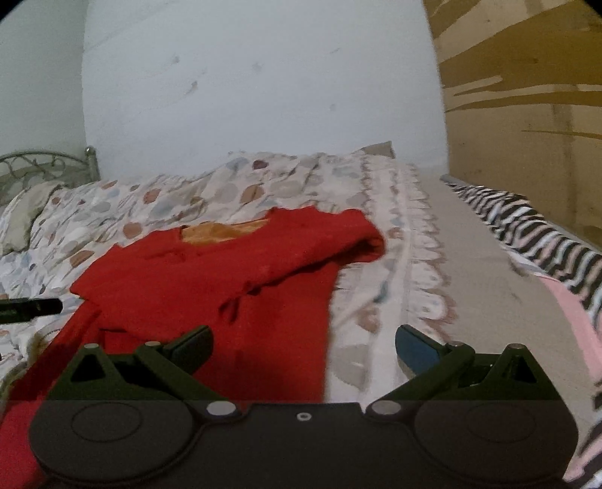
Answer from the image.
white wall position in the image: 264,76
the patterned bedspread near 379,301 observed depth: 235 millimeters.
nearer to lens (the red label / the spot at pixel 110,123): Not visible.
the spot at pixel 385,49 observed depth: 1154 millimeters.
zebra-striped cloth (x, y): 527,228
